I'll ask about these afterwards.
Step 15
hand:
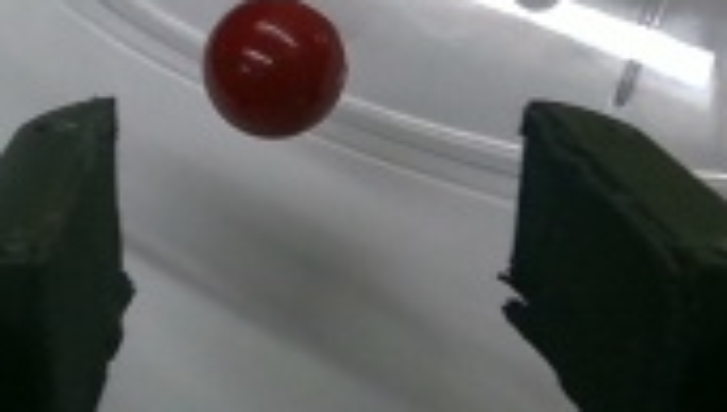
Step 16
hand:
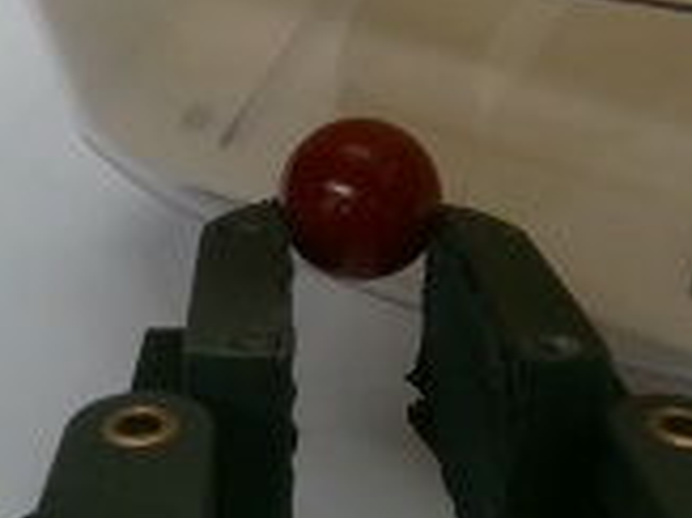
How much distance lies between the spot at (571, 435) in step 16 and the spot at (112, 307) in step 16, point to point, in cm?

Estimated: 10.3 cm.

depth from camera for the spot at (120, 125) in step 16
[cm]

15.9 cm, roughly.

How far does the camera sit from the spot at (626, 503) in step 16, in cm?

6.9 cm.

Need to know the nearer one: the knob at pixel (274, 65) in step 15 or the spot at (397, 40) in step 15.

That would be the knob at pixel (274, 65) in step 15.

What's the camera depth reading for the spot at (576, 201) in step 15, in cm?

Roughly 8.5 cm.

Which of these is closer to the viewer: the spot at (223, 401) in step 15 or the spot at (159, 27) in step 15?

the spot at (223, 401) in step 15

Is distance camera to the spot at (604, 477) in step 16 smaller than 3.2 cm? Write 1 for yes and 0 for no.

0

